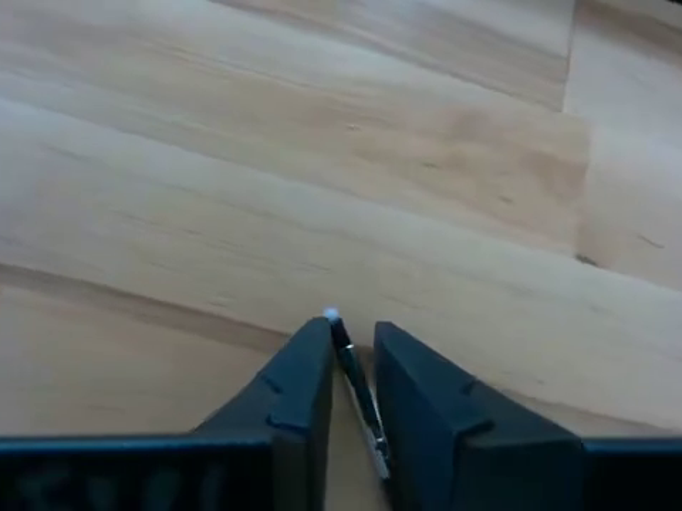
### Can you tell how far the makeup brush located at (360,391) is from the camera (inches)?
3.6 in

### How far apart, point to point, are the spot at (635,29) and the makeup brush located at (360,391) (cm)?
12.0 cm

